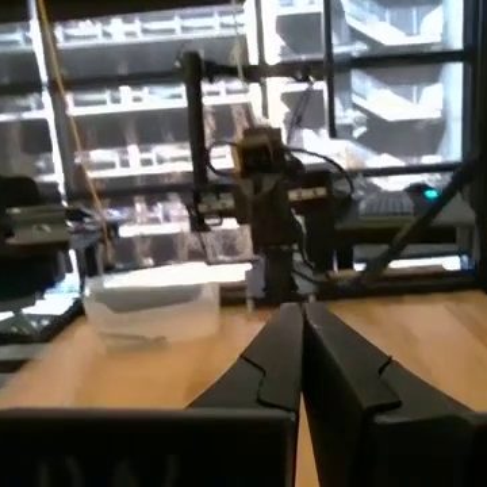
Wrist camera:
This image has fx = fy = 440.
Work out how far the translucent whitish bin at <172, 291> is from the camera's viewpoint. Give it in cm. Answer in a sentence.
Along the camera's viewing axis, the translucent whitish bin at <172, 291> is 67.4 cm out.
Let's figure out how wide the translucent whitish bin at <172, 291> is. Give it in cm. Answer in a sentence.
Width-wise, the translucent whitish bin at <172, 291> comes in at 18.3 cm.
